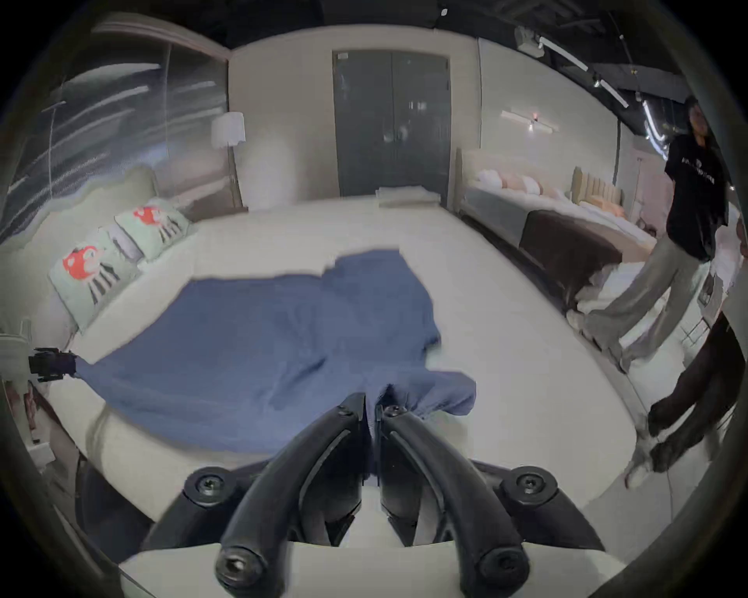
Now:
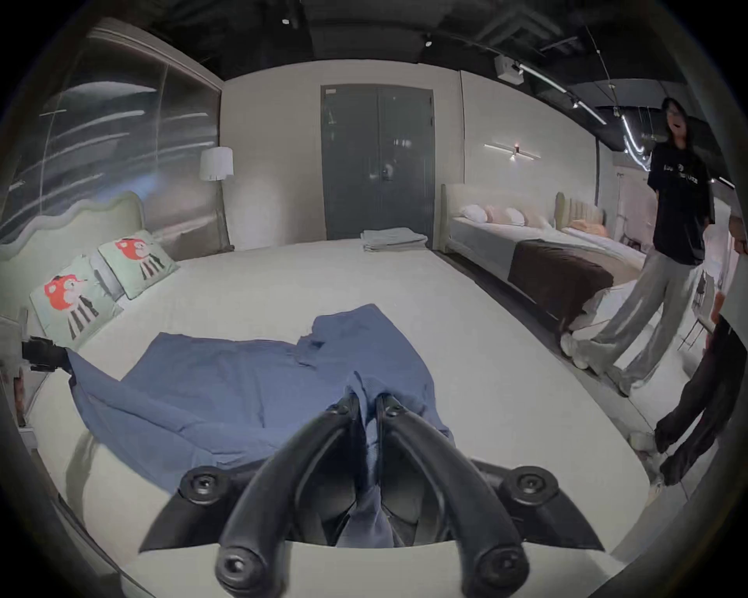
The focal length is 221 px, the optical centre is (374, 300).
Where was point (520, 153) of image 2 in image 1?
[538, 124]
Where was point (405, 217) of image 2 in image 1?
[420, 178]
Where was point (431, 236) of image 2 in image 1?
[446, 198]
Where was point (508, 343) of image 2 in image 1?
[510, 291]
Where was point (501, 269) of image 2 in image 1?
[512, 235]
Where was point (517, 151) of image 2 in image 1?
[535, 121]
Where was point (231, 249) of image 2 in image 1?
[245, 209]
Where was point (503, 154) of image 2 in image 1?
[521, 122]
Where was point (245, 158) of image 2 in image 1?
[256, 122]
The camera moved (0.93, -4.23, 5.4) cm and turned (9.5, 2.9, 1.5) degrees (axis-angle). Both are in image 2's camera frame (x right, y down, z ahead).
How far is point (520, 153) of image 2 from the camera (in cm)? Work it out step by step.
In image 1: (538, 124)
Lens distortion: too large to triangulate
Depth by eye ≈ 240.8 cm
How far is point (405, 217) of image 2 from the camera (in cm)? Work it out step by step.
In image 1: (420, 178)
Lens distortion: too large to triangulate
Depth by eye ≈ 276.6 cm
